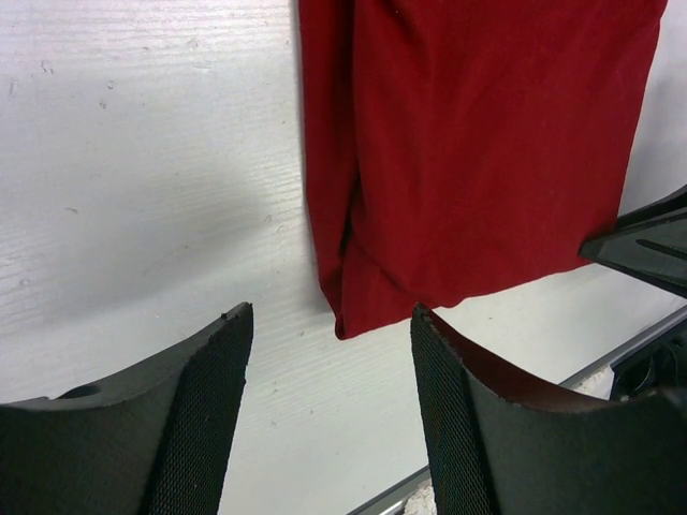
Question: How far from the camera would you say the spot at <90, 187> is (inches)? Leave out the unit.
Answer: 6.0

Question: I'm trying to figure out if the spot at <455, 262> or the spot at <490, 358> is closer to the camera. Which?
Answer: spot at <490, 358>

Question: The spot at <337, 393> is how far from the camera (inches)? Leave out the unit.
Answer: 9.9

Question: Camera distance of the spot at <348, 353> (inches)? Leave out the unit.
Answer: 9.6

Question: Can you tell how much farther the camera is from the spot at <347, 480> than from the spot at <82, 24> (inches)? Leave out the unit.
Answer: 5.8

